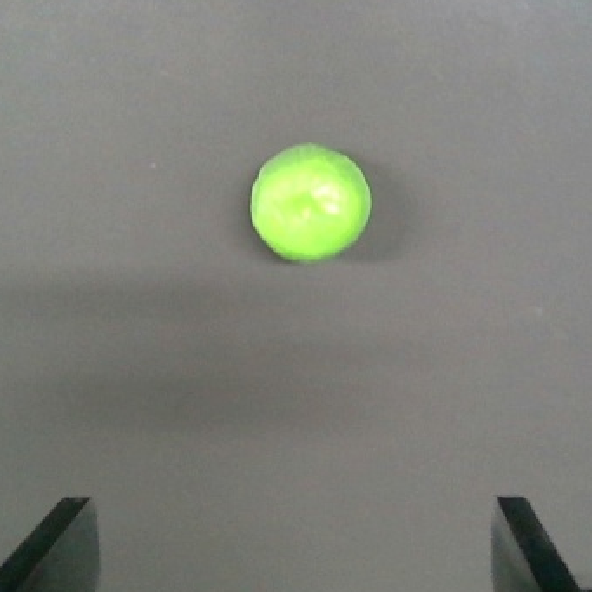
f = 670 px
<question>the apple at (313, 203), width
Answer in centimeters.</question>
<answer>7.4cm</answer>
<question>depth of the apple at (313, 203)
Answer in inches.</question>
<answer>I'd say 15.6in.</answer>
